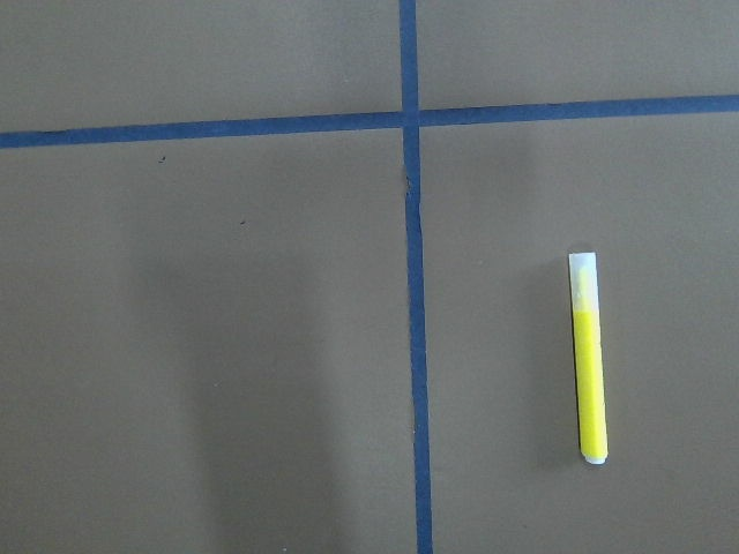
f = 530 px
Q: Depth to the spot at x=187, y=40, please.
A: 0.336 meters
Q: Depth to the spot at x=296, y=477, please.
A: 0.352 meters
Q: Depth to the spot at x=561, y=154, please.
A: 0.333 meters
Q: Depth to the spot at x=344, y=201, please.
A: 0.339 meters
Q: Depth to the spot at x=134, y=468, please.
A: 0.355 meters
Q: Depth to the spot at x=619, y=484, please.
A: 0.345 meters
